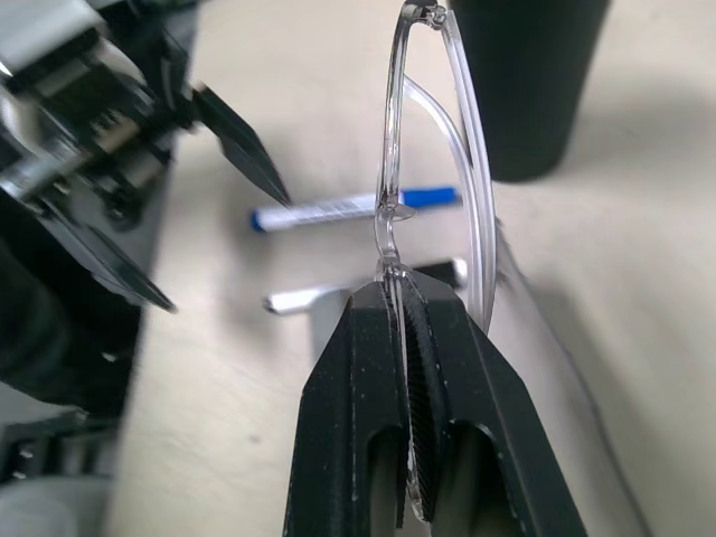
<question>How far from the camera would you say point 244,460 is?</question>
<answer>The depth is 8.0 in.</answer>
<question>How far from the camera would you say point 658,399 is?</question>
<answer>The depth is 7.1 in.</answer>
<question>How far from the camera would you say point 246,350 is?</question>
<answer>The depth is 9.3 in.</answer>
